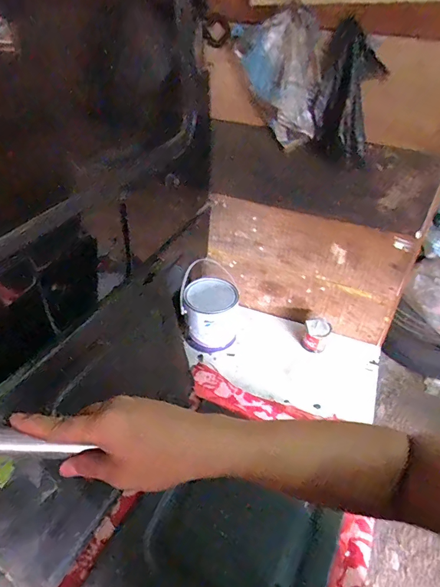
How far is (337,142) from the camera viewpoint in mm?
756

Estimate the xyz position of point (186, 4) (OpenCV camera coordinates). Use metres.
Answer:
(-0.060, -0.509, 0.666)

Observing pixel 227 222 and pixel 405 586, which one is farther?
pixel 405 586

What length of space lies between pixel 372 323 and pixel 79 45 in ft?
3.15

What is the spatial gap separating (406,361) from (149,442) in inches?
66.47

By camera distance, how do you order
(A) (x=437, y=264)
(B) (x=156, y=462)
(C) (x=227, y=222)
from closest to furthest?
(B) (x=156, y=462) → (C) (x=227, y=222) → (A) (x=437, y=264)

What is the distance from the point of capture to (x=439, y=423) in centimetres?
170.9

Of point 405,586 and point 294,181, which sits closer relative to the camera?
point 294,181

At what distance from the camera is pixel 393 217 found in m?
0.83

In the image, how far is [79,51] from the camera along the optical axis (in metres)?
0.81

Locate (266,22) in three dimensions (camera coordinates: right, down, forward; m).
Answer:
(0.083, -0.486, 0.678)

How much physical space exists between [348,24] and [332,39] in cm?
4.5

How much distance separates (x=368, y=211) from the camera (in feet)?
2.79

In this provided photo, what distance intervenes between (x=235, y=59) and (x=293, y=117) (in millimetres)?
160

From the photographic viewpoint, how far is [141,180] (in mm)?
976

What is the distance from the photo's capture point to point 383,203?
2.670 ft

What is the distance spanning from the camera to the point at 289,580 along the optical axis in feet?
2.04

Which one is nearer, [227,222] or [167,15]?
[167,15]

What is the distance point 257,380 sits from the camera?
93.7 cm

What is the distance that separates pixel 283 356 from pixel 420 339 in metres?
0.95

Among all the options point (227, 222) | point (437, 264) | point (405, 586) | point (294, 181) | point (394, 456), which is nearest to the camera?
point (394, 456)

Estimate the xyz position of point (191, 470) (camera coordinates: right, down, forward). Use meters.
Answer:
(-0.022, 0.141, 0.301)

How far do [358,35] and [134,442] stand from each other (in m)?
0.72
